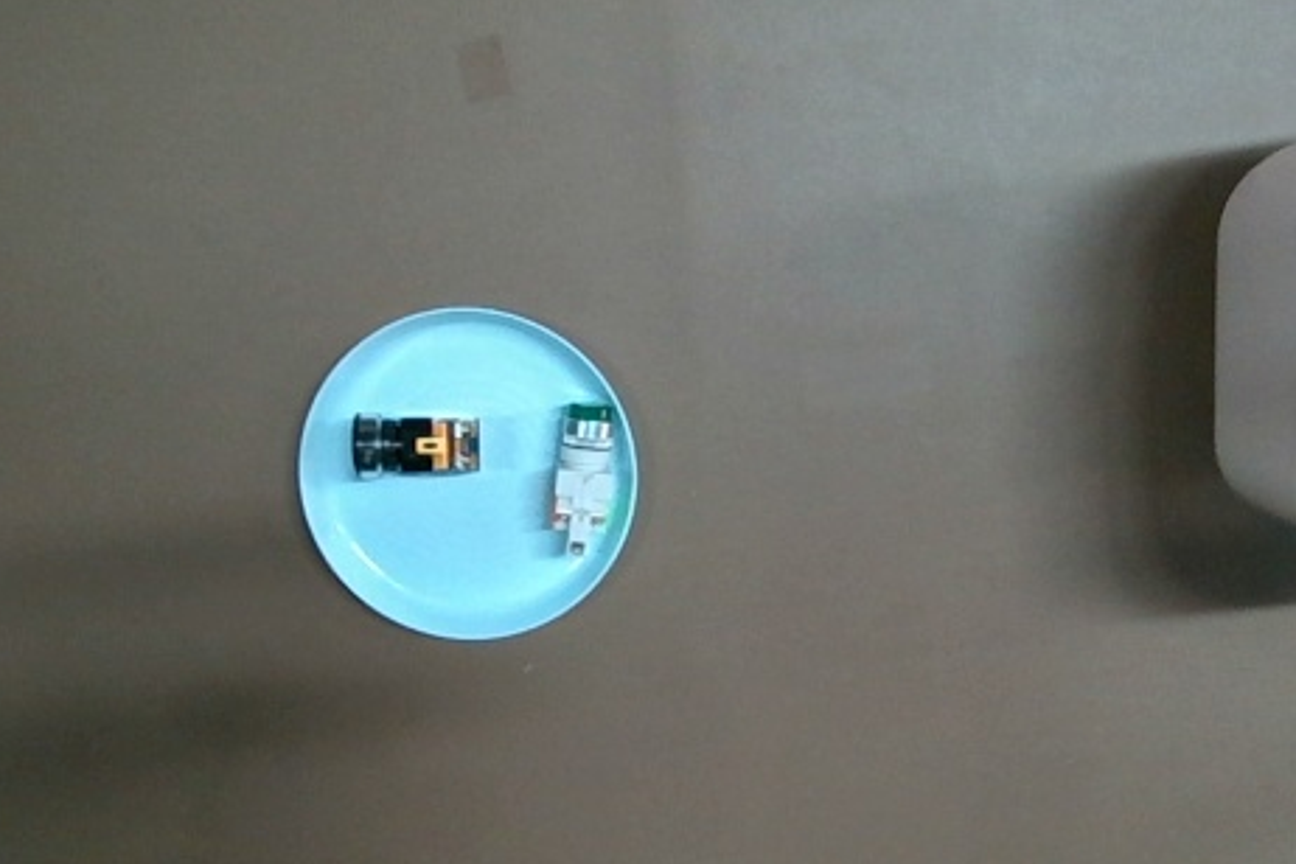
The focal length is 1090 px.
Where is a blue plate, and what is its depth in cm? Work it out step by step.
Position in the image: (455, 556)
Opposite edges: (298, 474), (635, 474)
Span in pixels = 635 − 298 = 337 px
Real span ≈ 18.7 cm
Depth = focal length × real span / span in pixels = 1090 × 18.7 / 337 = 60.5 cm
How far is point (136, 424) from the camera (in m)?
0.605
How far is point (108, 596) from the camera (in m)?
0.627
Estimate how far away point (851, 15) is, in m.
0.557
